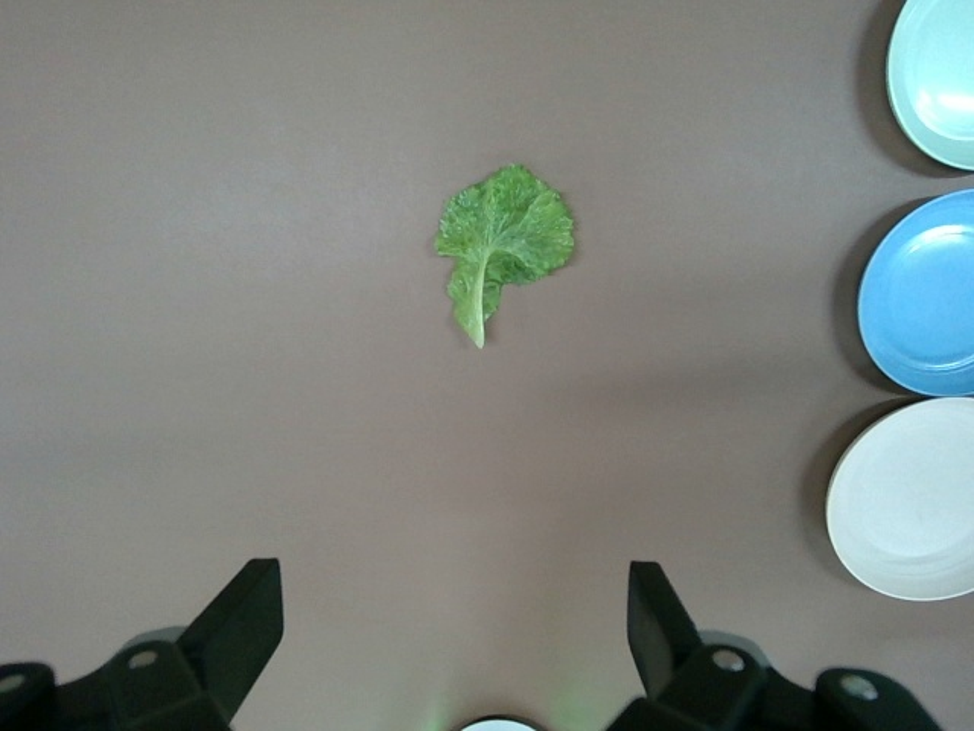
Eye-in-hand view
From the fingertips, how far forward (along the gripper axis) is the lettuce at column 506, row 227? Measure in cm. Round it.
approx. 41cm
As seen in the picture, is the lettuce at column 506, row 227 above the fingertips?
yes
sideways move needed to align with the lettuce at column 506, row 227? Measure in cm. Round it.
2cm to the right
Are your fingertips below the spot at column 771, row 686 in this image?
no
